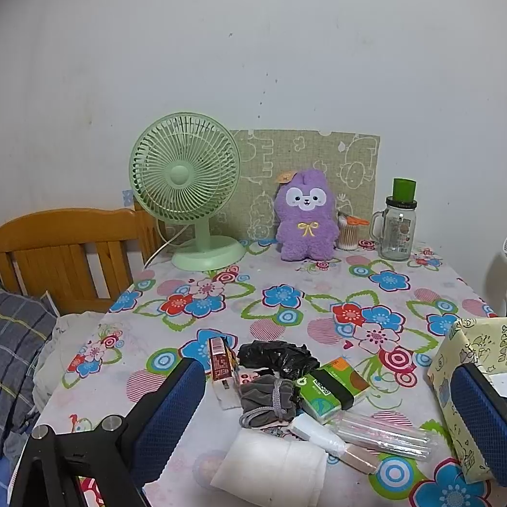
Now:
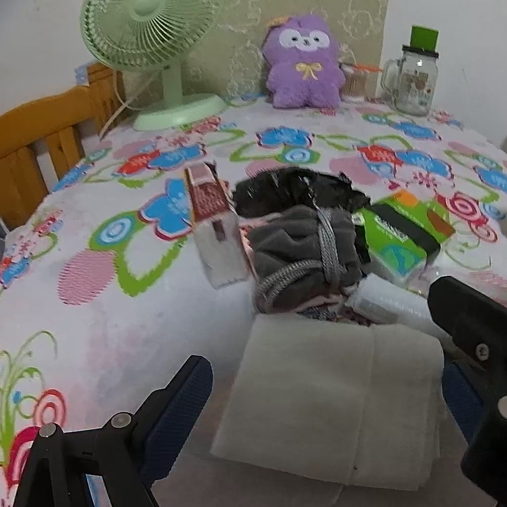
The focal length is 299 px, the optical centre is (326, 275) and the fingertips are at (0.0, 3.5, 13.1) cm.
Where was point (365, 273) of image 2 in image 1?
[299, 413]
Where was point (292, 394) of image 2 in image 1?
[249, 465]
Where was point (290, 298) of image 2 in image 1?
[258, 422]
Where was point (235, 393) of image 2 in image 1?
[224, 461]
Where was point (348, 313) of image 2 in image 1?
[288, 432]
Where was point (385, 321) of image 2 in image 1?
[303, 438]
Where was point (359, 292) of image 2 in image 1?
[292, 423]
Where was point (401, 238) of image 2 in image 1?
[325, 393]
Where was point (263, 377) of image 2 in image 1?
[238, 456]
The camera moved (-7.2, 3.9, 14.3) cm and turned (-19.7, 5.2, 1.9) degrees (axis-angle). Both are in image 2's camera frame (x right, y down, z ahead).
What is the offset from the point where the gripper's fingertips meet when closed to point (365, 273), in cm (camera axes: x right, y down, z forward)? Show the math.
Match in image 1: (299, 413)
Lens distortion: large, but it mostly cancels out here
With the camera's turn undone = (299, 413) rotated by (19.7, -5.2, -1.9) degrees = (277, 304)
Parallax in x = 277 - 365 = -88 px
Pixels from centre = 277 - 326 = -49 px
Depth = (focal length * move right - pixels from centre * move ahead) / parallax = (299 * (-7.2) - (-49) * 14.3) / (-88) = (-2152.8 - (-700.7)) / (-88) = -1452.1 / (-88) = 16.5 cm
Right of the camera = (x - centre x) * depth / focal length = (365 - 326) * 16.5 / 299 = 2.2 cm
Down from the camera = (y - centre y) * depth / focal length = (273 - 275) * 16.5 / 299 = -0.1 cm
Offset = (right, down, depth) - fingertips = (2.2, -0.1, 16.5) - (0.0, 3.5, 13.1) = (2.2, -3.6, 3.4) cm
Between the fingers? no
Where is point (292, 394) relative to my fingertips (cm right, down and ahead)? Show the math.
Match in image 1: (249, 465)
Lens distortion: too large to triangulate
Depth ~ 11.2 cm
Right of the camera ~ -1.3 cm
Down from the camera ~ 4.7 cm
Offset = (right, down, depth) - fingertips = (-1.3, 4.7, 11.2) - (0.0, 3.5, 13.1) = (-1.3, 1.2, -1.9) cm
Between the fingers? yes
